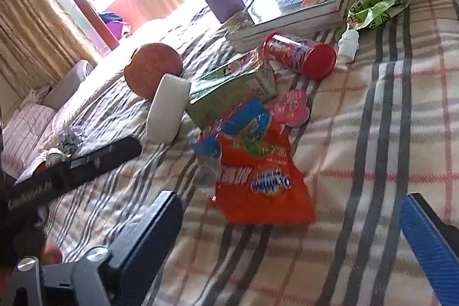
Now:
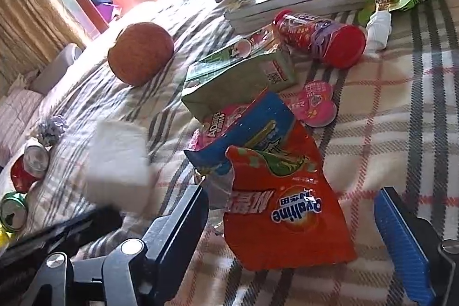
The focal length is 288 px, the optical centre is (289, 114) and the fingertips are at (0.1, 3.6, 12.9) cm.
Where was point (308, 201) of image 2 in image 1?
[279, 178]
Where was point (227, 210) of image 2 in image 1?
[217, 180]
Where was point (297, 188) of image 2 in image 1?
[270, 167]
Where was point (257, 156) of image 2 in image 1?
[239, 141]
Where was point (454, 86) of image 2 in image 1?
[401, 88]
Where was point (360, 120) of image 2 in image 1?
[326, 119]
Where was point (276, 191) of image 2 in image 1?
[254, 168]
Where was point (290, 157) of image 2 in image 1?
[264, 144]
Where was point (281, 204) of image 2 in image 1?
[258, 178]
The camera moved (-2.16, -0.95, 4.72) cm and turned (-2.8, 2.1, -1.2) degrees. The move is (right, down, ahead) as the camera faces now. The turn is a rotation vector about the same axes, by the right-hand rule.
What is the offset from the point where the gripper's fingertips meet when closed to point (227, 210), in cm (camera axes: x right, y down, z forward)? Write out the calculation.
In image 1: (217, 180)
Lens distortion: small
Corrected for the turn = (217, 180) rotated by (2.8, -2.1, 1.2) degrees = (205, 164)
Shift in y = 164 - 210 = -46 px
Pixels from centre = 164 - 114 = 50 px
Depth = (focal length · move down - pixels from centre · move ahead) / shift = (288 · (-0.95) - 50 · 4.72) / (-46) = (-273.6 - 236) / (-46) = -509.6 / (-46) = 11.1 cm
Right of the camera ≈ -2.5 cm
Down from the camera ≈ 3.9 cm
Offset = (right, down, depth) - fingertips = (-2.5, 3.9, 11.1) - (0.1, 3.6, 12.9) = (-2.6, 0.3, -1.8) cm
If I closed now, would that point be between the fingertips? maybe
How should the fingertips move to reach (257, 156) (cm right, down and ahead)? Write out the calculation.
In image 1: (239, 141)
Lens distortion: small
Corrected for the turn = (239, 141) rotated by (2.8, -2.1, 1.2) degrees = (228, 126)
Shift in y = 126 - 156 = -30 px
Pixels from centre = 126 - 114 = 12 px
Depth = (focal length · move down - pixels from centre · move ahead) / shift = (288 · (-0.95) - 12 · 4.72) / (-30) = (-273.6 - 56.64) / (-30) = -330.24 / (-30) = 11.0 cm
Right of the camera = (x - centre x) · depth / focal length = (257 - 289) · 11.0 / 288 = -1.2 cm
Down from the camera = (y - centre y) · depth / focal length = (156 - 114) · 11.0 / 288 = 1.6 cm
Offset = (right, down, depth) - fingertips = (-1.2, 1.6, 11.0) - (0.1, 3.6, 12.9) = (-1.3, -2.0, -1.9) cm
If I closed now, would that point be between the fingertips? no
